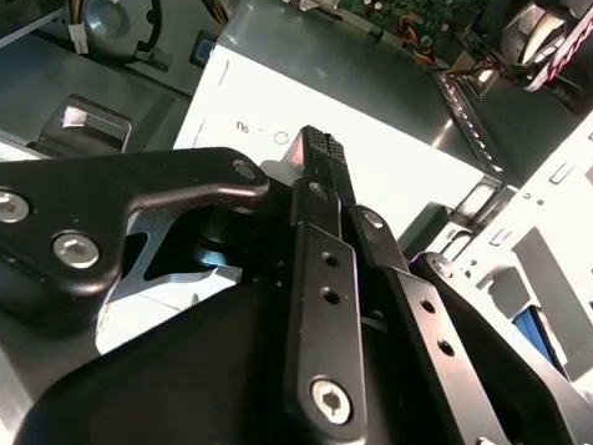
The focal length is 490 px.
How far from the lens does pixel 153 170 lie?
0.323 ft

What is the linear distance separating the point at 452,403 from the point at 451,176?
0.525ft

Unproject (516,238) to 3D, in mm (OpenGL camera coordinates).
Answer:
(97, -7, -220)

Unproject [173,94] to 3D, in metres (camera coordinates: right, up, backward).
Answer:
(-0.089, 0.093, -0.351)

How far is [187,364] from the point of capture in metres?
0.070

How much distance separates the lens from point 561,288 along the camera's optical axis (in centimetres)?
36.8

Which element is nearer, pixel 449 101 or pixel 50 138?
pixel 50 138

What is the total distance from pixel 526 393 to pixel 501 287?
38.8 centimetres

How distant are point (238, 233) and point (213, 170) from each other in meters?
0.016

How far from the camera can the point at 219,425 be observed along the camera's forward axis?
0.212 feet

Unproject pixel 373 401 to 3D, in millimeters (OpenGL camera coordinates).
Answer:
(12, -27, -78)

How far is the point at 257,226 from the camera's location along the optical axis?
0.379 feet

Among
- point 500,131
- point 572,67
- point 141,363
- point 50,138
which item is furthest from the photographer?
point 500,131

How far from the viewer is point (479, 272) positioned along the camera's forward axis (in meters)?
0.232

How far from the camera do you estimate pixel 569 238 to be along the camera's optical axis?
1.392 feet

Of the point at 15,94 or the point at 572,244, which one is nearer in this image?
the point at 15,94

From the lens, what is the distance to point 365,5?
0.989 ft

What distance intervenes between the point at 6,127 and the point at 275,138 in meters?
0.145

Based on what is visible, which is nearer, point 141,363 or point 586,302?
point 141,363

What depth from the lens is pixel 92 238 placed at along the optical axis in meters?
0.075

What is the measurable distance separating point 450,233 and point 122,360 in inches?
7.25

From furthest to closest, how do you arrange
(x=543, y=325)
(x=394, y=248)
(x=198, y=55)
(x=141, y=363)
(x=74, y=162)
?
(x=543, y=325)
(x=198, y=55)
(x=394, y=248)
(x=74, y=162)
(x=141, y=363)

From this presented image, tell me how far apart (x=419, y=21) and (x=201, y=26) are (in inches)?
5.70
